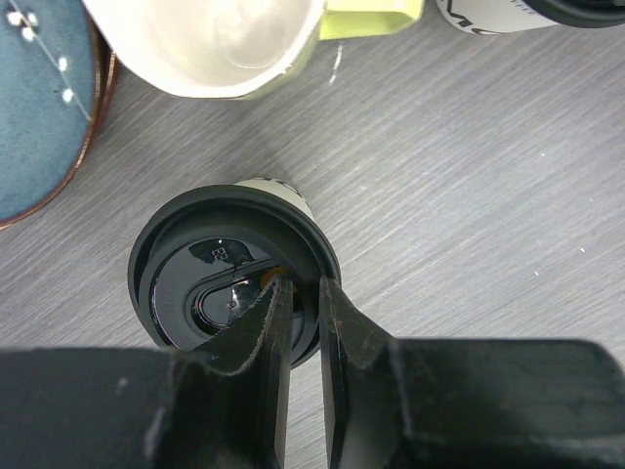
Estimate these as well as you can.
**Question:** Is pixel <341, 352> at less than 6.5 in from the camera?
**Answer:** yep

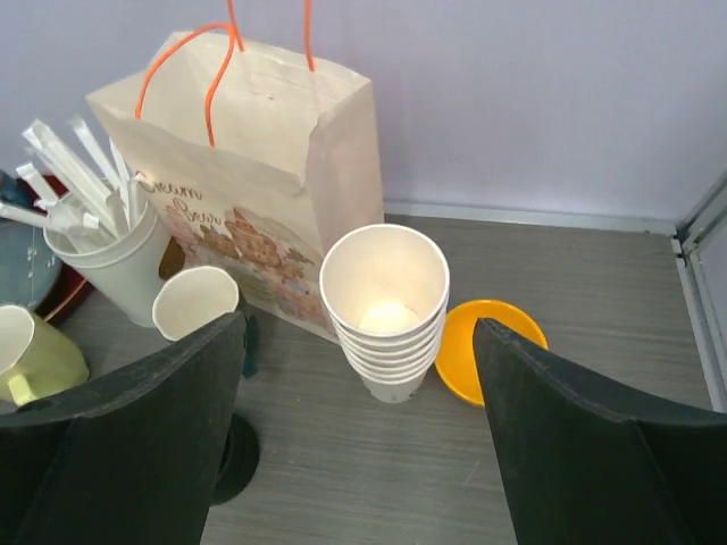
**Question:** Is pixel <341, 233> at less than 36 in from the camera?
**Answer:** yep

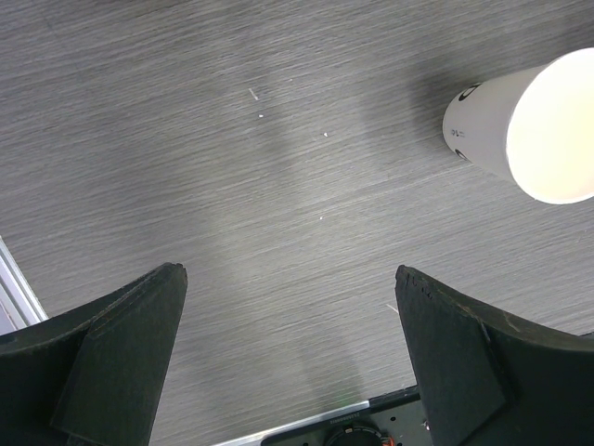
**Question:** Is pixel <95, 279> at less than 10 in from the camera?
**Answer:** nope

